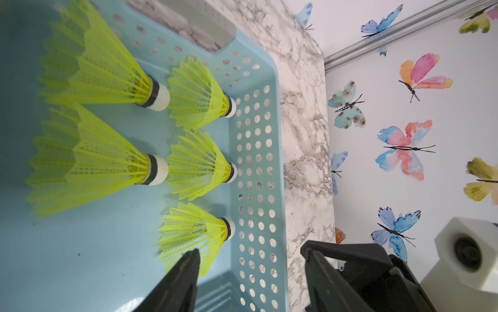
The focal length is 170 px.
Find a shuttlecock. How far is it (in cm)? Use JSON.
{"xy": [192, 229], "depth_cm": 19.0}
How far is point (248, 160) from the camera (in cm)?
22.3
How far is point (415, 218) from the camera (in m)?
0.459
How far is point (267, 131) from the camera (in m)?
0.205
